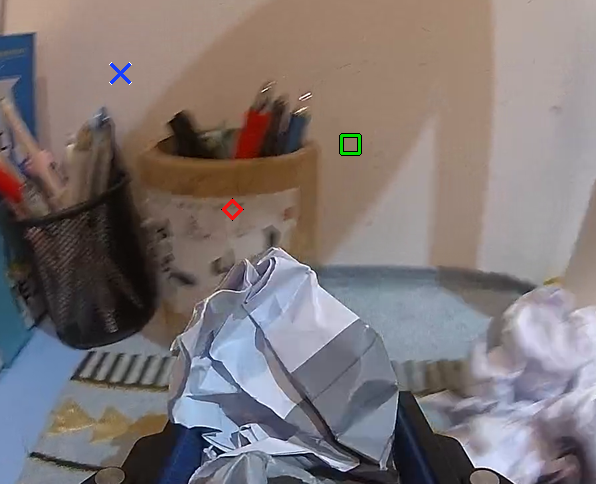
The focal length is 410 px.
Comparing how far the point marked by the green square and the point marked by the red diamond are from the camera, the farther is the point marked by the green square.
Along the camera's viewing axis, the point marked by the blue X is 25.9 centimetres out.
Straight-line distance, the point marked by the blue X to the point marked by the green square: 17.3 centimetres.
